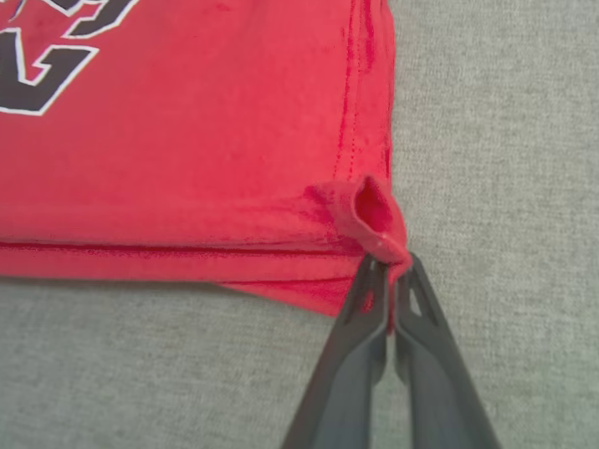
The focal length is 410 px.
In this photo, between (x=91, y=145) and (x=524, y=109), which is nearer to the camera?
(x=524, y=109)

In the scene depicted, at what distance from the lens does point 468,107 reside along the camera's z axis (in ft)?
0.473

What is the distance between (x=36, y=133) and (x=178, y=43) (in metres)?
0.069

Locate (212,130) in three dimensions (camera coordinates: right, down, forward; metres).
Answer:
(-0.032, -0.036, 0.164)

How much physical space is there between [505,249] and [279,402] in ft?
0.269

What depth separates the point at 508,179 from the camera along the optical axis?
0.422 ft

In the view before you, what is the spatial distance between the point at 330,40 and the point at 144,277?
0.113 metres

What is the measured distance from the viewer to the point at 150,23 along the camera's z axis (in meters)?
0.201

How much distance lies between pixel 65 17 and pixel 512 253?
23.4 centimetres

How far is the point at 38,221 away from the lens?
6.37 inches

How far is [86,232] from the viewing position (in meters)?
0.154

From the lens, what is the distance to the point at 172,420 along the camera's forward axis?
13.0cm

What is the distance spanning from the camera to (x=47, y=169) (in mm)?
177

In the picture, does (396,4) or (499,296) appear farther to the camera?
(396,4)

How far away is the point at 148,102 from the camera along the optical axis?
0.180 m

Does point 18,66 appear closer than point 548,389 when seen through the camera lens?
No

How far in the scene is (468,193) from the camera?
13.0 centimetres

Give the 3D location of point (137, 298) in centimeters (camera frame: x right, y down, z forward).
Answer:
(-5.3, 2.5, 14.8)

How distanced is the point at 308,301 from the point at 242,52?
0.111 metres

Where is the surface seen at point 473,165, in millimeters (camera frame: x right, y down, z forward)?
(59, -20, 134)

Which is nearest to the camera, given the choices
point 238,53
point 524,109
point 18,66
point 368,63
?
point 524,109

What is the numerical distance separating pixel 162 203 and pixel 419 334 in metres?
0.108

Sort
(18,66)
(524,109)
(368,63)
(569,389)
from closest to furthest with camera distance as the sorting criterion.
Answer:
(569,389) → (524,109) → (368,63) → (18,66)
